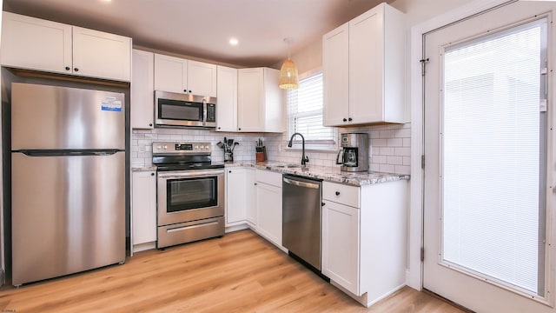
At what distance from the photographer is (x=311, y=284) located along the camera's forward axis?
87.4 inches

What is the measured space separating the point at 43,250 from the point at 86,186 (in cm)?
62

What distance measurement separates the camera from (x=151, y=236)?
293 centimetres

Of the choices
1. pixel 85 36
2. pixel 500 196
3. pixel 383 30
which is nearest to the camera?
pixel 500 196

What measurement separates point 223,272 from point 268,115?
6.97ft

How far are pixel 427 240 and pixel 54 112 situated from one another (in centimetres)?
331

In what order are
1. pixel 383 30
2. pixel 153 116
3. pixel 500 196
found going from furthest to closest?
pixel 153 116, pixel 383 30, pixel 500 196

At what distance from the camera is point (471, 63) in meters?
1.84

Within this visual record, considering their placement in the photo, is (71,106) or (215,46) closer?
(71,106)

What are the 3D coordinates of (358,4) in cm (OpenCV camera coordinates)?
(73, -138, 237)

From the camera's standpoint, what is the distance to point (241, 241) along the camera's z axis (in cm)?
321

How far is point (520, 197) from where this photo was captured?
1623 millimetres

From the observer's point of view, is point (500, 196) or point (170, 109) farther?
point (170, 109)

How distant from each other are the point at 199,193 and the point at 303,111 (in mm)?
1715

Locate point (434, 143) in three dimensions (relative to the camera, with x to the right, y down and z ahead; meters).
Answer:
(1.23, -0.11, 2.04)

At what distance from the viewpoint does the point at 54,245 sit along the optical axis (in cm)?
228

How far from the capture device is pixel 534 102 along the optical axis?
5.13 ft

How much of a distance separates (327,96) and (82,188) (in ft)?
7.98

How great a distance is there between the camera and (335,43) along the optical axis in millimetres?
2424

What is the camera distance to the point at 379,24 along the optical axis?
2.05m

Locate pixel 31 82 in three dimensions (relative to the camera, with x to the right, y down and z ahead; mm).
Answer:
(-2515, -759, 2652)

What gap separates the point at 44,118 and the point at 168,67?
1423 mm

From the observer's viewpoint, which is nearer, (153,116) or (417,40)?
(417,40)
